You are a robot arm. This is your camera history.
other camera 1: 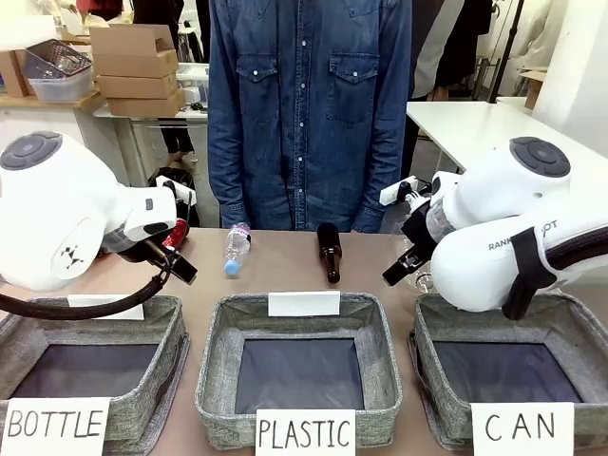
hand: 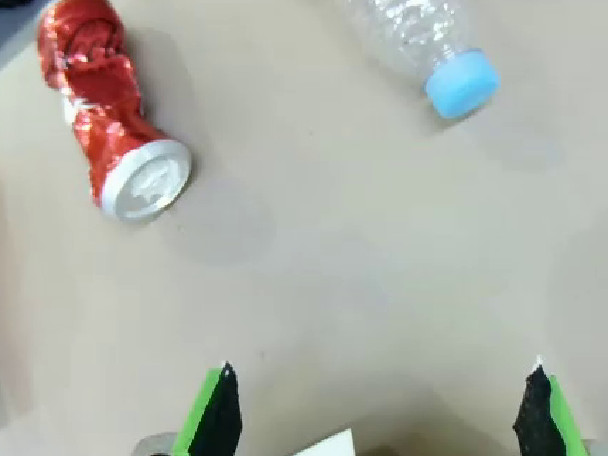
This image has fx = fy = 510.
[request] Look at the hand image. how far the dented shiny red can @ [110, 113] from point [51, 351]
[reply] 15.0 cm.
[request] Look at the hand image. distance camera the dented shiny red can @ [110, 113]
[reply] 26.3 cm.
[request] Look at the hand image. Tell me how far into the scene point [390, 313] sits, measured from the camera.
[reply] 24.6 cm.
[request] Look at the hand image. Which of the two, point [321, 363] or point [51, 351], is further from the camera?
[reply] Point [51, 351].
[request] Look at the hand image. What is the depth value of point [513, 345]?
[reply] 22.9 cm.
